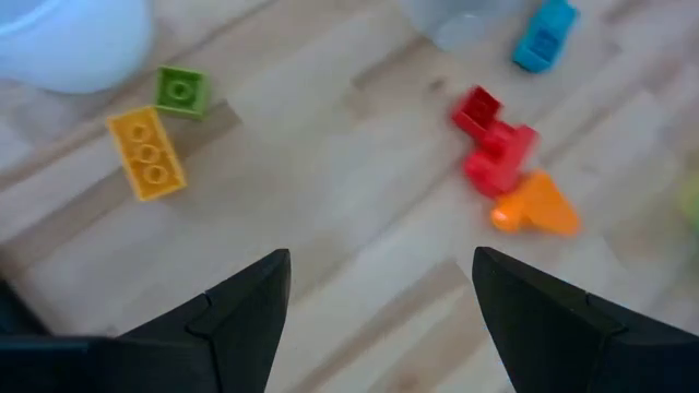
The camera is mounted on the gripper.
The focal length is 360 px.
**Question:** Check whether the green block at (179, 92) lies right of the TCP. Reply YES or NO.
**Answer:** NO

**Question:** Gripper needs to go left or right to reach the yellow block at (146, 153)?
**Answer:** left

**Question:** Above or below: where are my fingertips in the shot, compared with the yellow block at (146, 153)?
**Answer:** below

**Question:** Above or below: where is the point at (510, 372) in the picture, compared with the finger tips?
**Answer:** below

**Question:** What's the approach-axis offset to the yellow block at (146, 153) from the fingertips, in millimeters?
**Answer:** 155 mm

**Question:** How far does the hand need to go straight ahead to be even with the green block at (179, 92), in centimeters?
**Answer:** 17.9 cm

